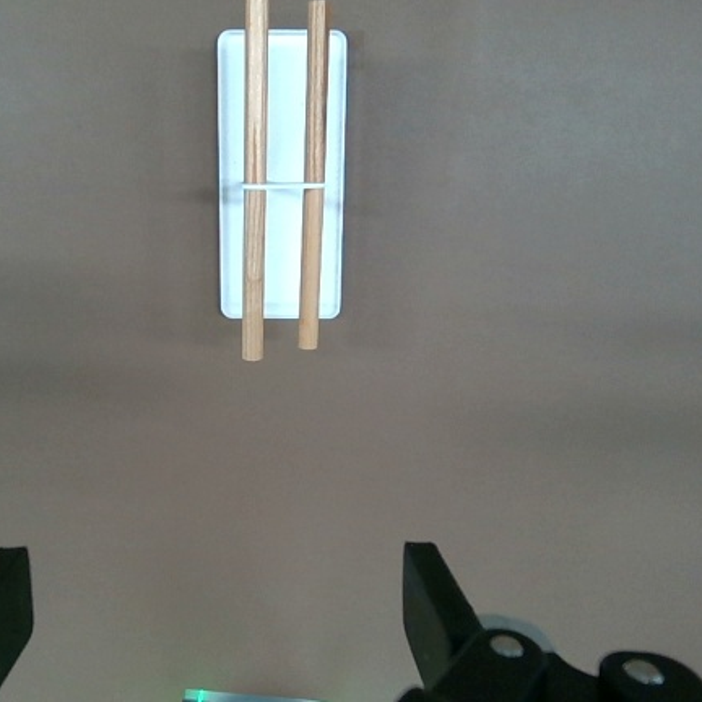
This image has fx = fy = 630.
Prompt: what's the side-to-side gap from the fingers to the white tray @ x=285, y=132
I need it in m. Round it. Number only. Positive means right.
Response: 0.03

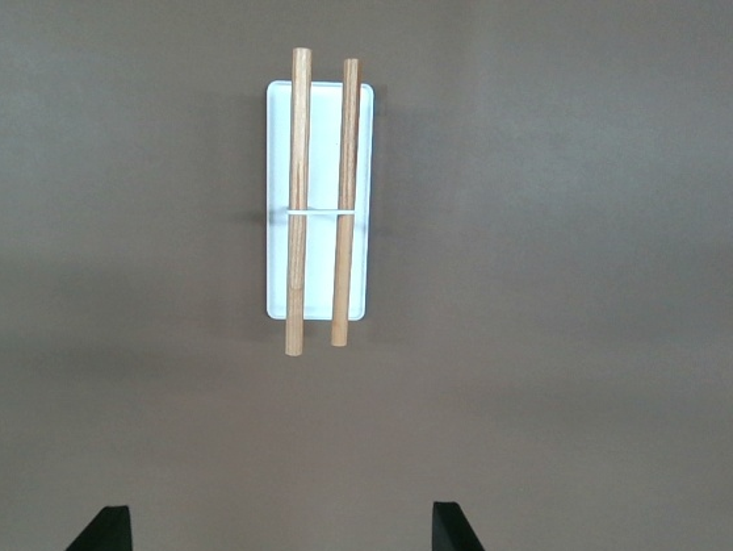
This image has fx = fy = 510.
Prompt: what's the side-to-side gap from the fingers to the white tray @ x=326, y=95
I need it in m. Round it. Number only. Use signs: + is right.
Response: 0.02

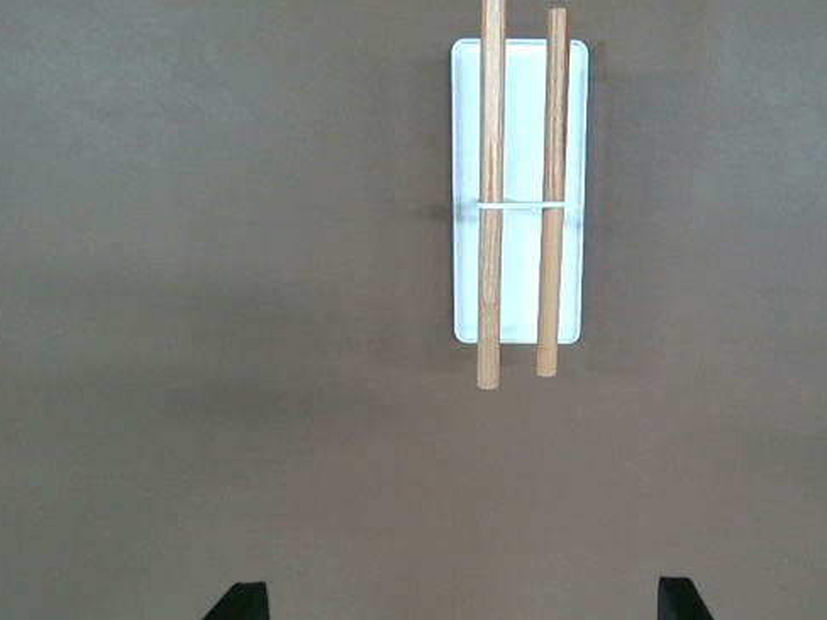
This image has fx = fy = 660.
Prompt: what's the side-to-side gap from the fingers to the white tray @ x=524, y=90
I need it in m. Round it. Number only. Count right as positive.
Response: 0.02

